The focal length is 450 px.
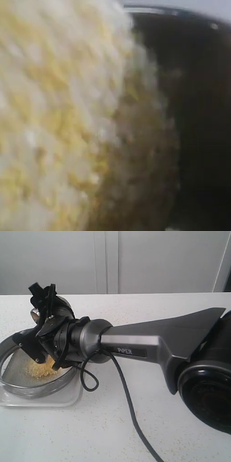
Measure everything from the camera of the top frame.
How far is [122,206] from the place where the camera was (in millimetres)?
99

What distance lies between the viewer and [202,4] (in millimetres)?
817

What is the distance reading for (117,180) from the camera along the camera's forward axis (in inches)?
4.02

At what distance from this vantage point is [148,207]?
102mm
